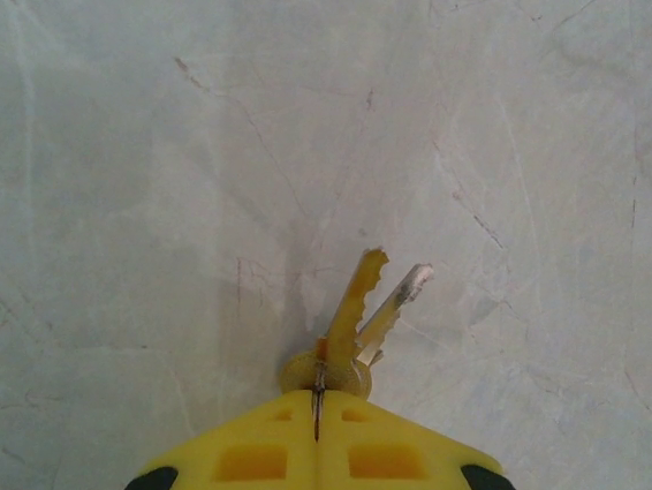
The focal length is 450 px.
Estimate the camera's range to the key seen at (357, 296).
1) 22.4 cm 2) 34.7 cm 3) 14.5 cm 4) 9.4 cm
4) 9.4 cm
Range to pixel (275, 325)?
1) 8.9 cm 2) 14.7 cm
1) 8.9 cm
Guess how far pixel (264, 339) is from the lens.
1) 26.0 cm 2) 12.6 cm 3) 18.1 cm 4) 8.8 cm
4) 8.8 cm
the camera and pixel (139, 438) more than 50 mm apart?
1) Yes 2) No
1) Yes
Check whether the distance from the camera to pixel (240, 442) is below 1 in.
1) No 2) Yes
1) No
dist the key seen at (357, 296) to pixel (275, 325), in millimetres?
18 mm
